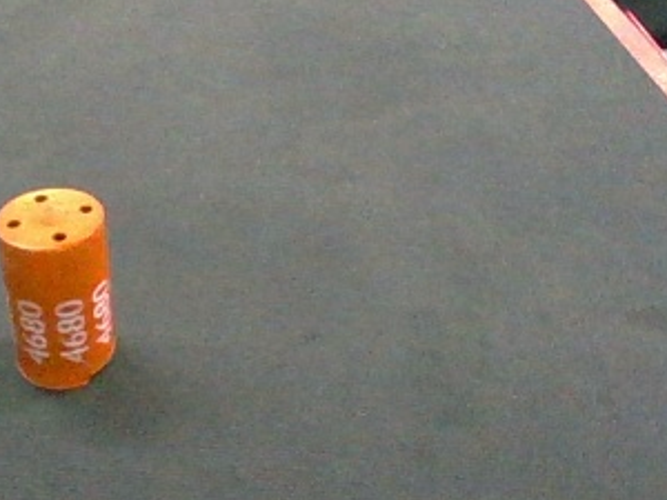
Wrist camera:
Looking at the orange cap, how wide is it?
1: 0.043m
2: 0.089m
1
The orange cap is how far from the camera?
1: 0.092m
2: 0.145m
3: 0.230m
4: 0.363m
4
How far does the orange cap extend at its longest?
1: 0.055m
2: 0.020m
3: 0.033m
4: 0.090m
4
